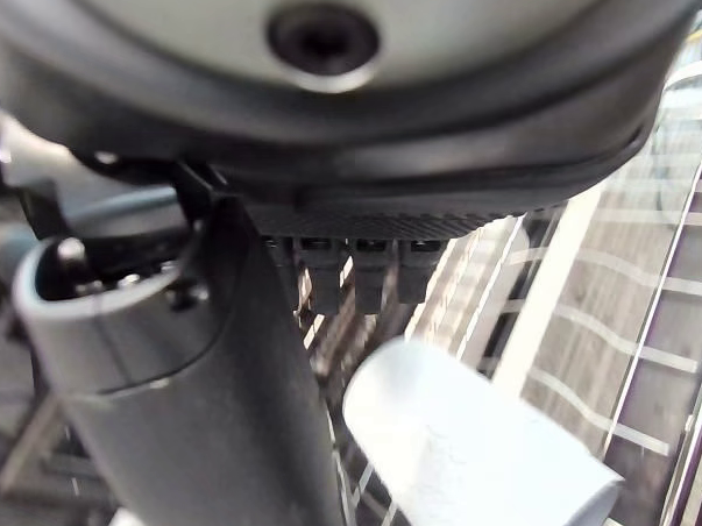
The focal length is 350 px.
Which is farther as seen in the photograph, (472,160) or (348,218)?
(348,218)

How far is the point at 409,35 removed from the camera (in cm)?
4.1

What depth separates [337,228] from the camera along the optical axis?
0.278ft

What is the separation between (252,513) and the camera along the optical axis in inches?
2.47

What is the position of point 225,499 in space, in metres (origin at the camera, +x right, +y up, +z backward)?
(-0.022, -0.041, -0.060)

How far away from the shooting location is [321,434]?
7.6 cm

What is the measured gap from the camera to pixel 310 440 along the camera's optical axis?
0.071 metres

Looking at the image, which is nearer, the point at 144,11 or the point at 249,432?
the point at 144,11

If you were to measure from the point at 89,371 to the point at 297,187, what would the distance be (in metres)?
0.042

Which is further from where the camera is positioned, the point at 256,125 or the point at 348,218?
the point at 348,218

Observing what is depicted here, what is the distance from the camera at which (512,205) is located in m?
0.066

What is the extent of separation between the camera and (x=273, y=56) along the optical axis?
0.139 ft

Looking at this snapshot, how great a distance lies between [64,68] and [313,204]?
0.039m

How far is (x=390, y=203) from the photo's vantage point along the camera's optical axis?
0.213ft

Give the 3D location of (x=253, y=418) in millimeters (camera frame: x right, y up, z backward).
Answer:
(-16, -26, -59)

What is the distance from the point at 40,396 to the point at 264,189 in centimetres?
21.1

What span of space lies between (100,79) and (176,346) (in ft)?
0.114

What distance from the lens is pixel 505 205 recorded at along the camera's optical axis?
66 millimetres

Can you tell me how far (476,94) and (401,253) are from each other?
0.093 meters

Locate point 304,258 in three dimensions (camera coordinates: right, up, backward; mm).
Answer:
(-19, 1, -140)
